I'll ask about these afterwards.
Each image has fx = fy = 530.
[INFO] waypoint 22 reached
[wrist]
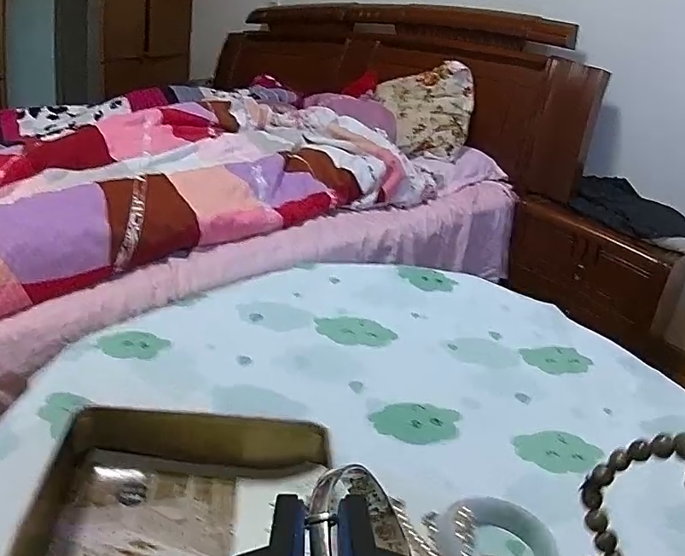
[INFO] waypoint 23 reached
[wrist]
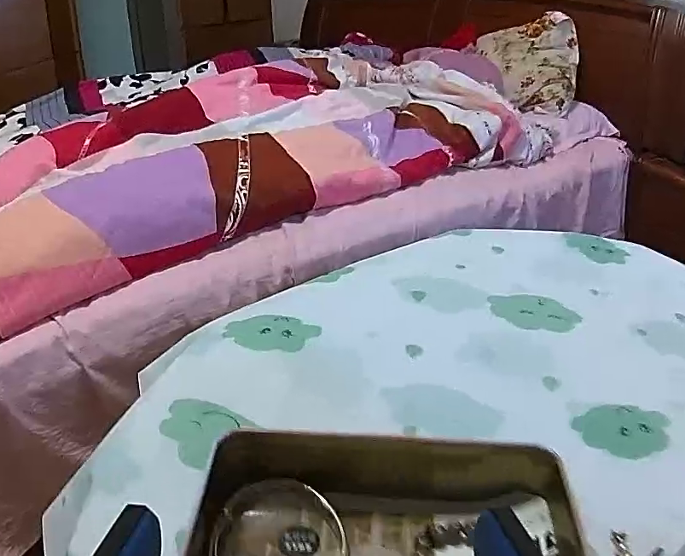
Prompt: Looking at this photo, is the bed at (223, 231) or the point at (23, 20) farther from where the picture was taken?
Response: the point at (23, 20)

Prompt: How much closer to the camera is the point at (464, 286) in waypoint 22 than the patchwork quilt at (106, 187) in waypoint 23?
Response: 20.2 centimeters

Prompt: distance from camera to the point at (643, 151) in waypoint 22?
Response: 156.1 centimeters

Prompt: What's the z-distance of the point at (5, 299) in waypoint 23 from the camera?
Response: 61.2 centimeters

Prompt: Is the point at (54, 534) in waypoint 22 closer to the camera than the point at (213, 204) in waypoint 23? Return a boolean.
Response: true

